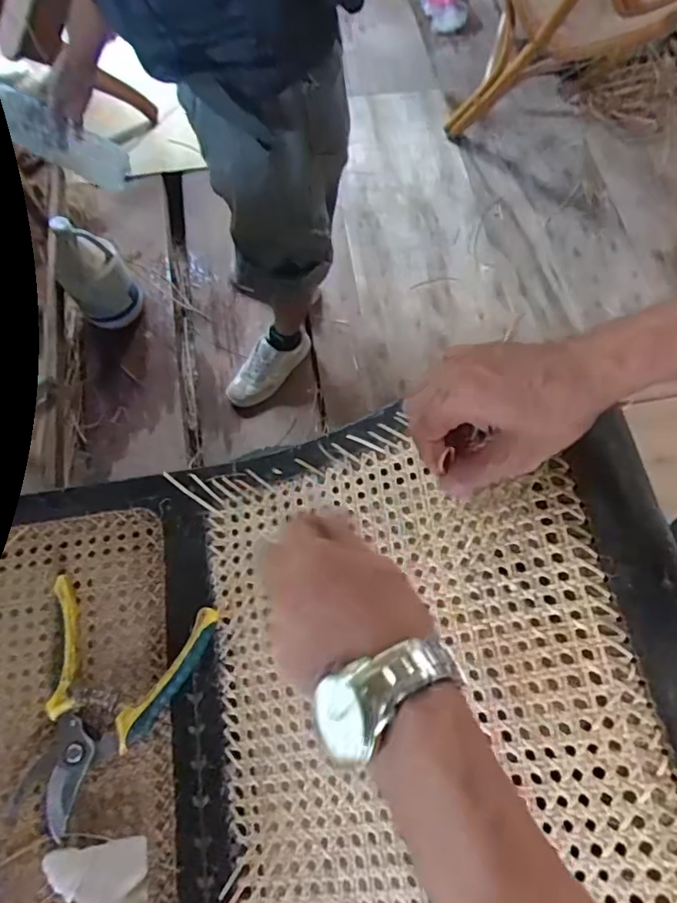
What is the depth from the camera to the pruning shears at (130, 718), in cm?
44.0
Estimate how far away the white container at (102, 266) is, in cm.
134.9
